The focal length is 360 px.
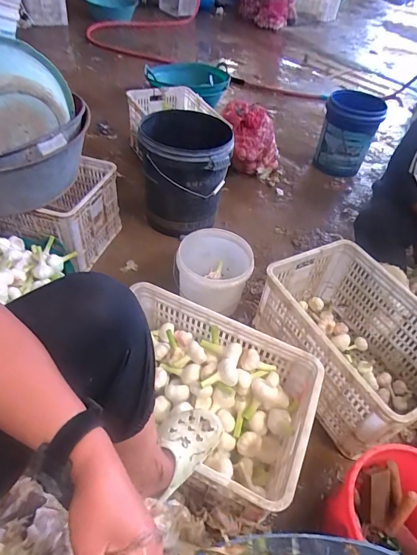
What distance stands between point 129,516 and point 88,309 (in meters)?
0.227

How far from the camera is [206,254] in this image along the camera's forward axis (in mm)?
1369

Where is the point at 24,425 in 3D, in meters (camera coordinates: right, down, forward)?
(-0.170, 0.137, 0.335)

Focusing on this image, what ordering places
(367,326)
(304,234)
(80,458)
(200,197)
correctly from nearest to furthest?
(80,458) → (367,326) → (200,197) → (304,234)

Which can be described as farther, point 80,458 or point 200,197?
point 200,197

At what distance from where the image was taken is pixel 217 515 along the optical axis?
78.3 centimetres

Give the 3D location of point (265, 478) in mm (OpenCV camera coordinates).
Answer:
(138, 483, 870)

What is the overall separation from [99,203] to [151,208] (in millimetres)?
292

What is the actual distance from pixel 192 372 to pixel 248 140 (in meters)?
1.313

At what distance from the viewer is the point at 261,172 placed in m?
2.050

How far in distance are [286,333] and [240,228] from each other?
2.564 feet

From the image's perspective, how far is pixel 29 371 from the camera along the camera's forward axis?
1.149 ft

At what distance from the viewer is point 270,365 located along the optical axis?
0.943m

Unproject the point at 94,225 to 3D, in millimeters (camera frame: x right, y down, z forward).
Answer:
(-436, -197, 1382)

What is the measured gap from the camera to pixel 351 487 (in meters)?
0.740

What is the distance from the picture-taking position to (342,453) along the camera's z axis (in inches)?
39.59

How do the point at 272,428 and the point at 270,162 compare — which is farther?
the point at 270,162

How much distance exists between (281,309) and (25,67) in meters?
1.017

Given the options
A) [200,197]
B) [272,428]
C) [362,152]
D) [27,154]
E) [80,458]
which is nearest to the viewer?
[80,458]

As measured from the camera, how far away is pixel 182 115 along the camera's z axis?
150.1 centimetres

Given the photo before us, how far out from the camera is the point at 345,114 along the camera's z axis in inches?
74.44

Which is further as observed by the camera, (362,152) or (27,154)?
(362,152)

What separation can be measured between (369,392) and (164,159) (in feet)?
3.308
